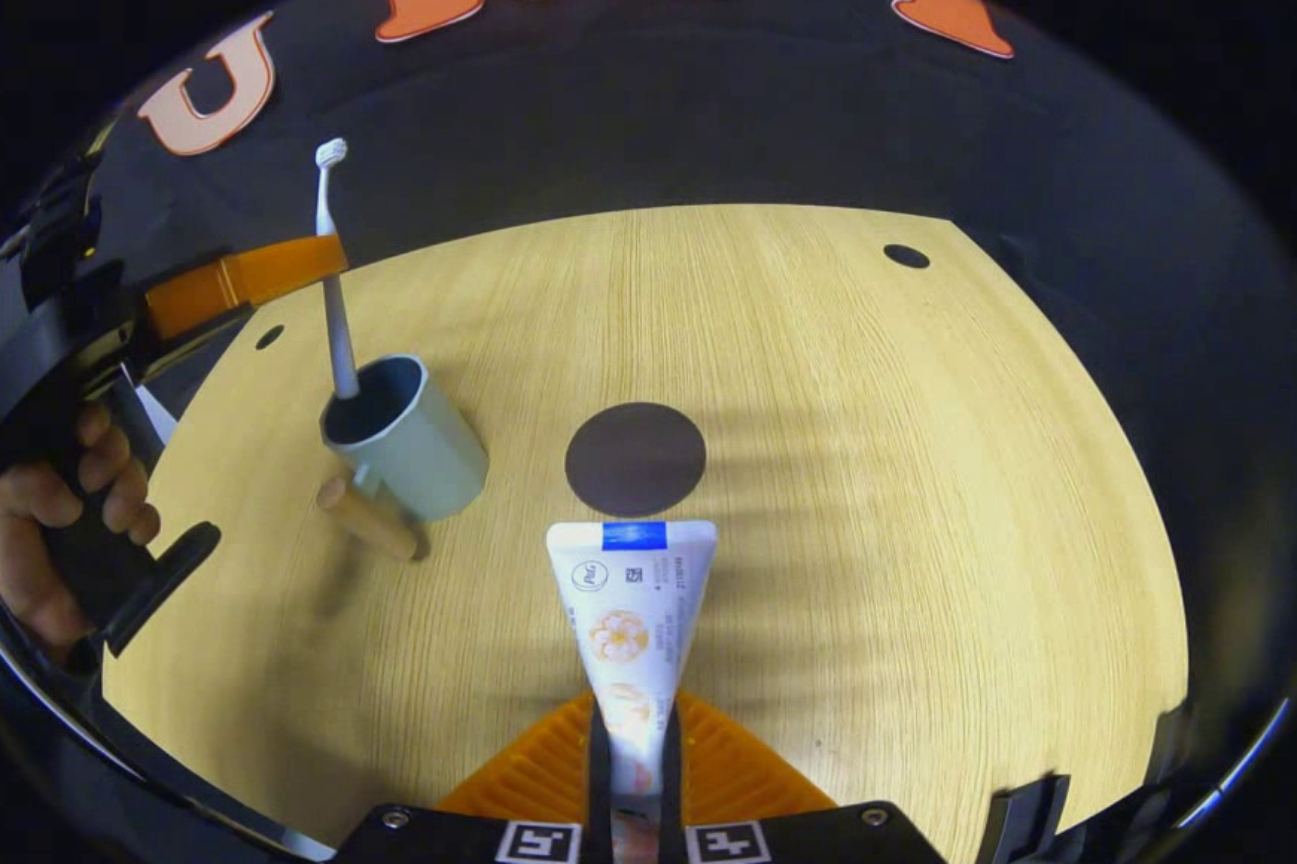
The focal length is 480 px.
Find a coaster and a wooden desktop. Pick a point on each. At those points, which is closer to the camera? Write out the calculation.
Coaster: pixel (635, 458), depth ≈ 28.3 cm
Wooden desktop: pixel (862, 544), depth ≈ 23.3 cm
Compare the depths: 23.3 < 28.3
Closer to the camera: wooden desktop
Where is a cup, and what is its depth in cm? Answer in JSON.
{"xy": [408, 447], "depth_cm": 22.2}
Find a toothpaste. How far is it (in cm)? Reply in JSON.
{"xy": [632, 602], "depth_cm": 11.9}
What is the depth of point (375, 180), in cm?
42.7
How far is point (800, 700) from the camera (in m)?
0.20
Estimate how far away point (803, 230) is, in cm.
42.8
